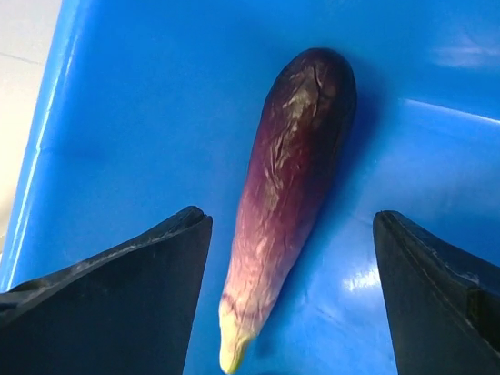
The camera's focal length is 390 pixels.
Question: What size is the purple eggplant at (297, 153) along its longest edge?
[A] 11.7 cm [B] 17.0 cm
Answer: [B] 17.0 cm

Question: How wide does the hand have to open to take the purple eggplant at (297, 153)?
[A] 16.5 cm [B] 3.8 cm [C] 8.0 cm
Answer: [B] 3.8 cm

Question: Quick one: depth of the purple eggplant at (297, 153)?
[A] 25.4 cm [B] 17.5 cm
Answer: [B] 17.5 cm

